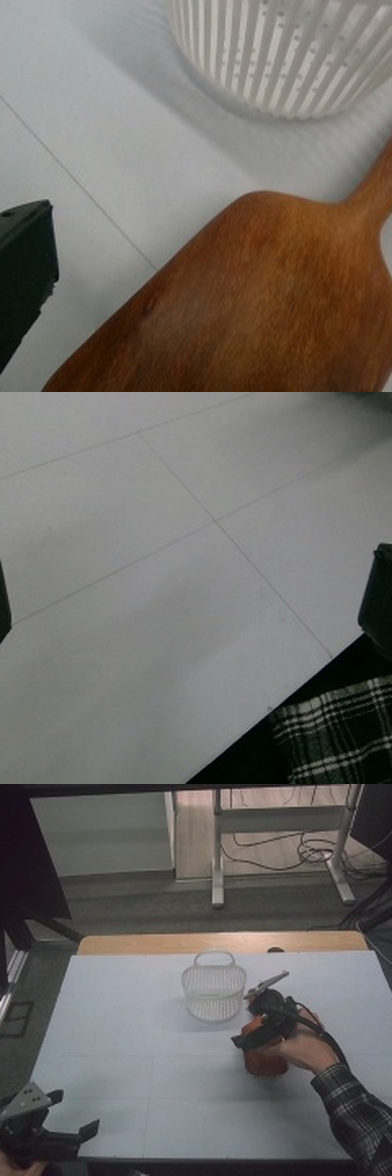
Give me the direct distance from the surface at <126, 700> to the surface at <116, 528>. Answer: Straight line: 4.0 in.
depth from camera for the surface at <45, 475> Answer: It's 8.6 in away.
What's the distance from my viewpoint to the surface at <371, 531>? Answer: Depth: 10.3 in.
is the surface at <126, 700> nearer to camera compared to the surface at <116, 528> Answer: yep
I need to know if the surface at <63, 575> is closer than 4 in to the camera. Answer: nope
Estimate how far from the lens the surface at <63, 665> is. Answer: Maybe 6.6 in.
